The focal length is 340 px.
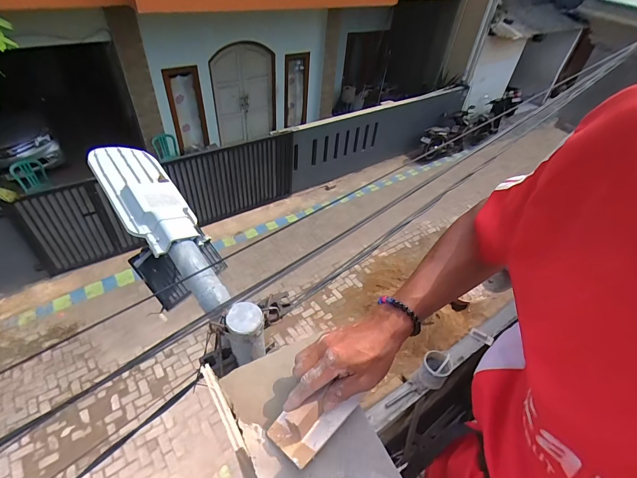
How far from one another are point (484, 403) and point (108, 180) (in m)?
0.807

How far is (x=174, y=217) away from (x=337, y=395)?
0.526 metres

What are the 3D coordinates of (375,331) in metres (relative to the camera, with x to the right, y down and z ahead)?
(0.065, 0.105, 0.387)

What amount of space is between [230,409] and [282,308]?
270 mm

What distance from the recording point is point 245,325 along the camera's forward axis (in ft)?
1.811

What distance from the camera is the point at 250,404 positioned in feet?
1.345

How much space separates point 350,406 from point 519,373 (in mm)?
185

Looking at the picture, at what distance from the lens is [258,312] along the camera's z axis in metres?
0.568

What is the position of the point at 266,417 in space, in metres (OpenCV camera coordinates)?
(-0.062, 0.211, 0.401)

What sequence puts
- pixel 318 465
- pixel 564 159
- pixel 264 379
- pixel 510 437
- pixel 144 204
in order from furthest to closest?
pixel 144 204, pixel 264 379, pixel 318 465, pixel 510 437, pixel 564 159

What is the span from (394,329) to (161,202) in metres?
0.566

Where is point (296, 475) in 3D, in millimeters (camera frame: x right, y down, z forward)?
(-24, 250, 359)

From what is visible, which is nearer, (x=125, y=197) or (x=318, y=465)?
(x=318, y=465)

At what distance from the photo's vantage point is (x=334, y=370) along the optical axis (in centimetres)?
36.1

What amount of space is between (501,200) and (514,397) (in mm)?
213

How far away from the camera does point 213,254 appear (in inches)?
34.13

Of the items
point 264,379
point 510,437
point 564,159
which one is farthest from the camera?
point 264,379

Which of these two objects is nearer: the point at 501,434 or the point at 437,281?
the point at 501,434

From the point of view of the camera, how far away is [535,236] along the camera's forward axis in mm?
258

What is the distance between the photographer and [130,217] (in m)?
0.701

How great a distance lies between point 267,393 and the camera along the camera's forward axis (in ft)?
1.379

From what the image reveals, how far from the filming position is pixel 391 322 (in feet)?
1.292

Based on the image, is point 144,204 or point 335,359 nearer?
point 335,359
